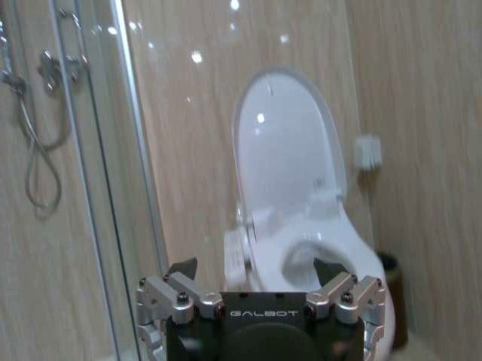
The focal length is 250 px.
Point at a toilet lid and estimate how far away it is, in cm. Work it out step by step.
Pixel: (288, 157)
Edges: (234, 148), (336, 132)
Apparent span = √((336 - 234)² + (148 - 132)²) = 103 px
Actual span ≈ 38.4 cm
Depth = focal length × actual span / apparent span = 250 × 38.4 / 103 = 93.2 cm
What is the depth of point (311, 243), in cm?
86.4
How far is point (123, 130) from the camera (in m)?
1.15
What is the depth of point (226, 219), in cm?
119.8
